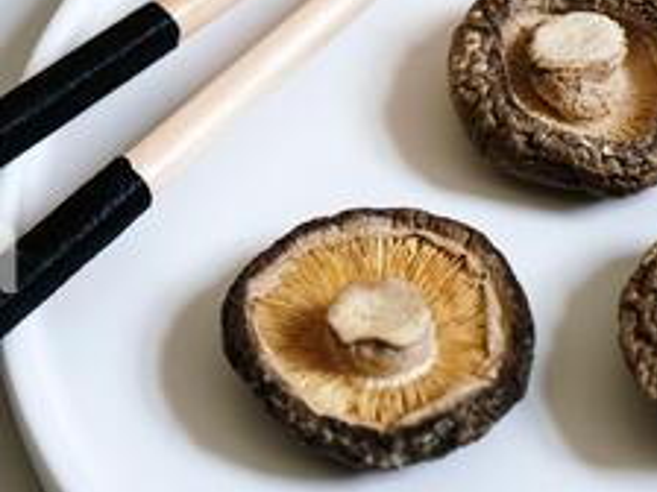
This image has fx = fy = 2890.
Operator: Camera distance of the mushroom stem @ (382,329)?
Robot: 40.5 centimetres
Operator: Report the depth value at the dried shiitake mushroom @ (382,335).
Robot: 40.4 centimetres
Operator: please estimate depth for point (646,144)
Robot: 44.0 centimetres
